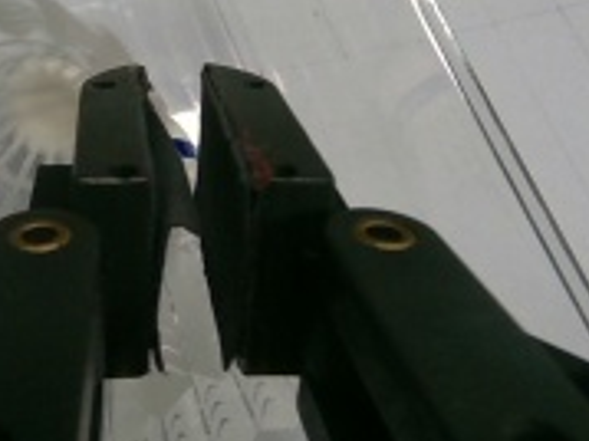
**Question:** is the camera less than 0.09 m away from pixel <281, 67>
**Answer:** nope

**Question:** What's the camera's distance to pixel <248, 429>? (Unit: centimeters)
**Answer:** 17.9

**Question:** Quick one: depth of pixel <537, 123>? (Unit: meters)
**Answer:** 0.253

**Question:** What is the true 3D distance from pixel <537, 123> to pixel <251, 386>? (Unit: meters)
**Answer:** 0.136

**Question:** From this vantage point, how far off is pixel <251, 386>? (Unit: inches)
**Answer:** 7.1

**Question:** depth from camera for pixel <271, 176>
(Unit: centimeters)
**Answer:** 8.6

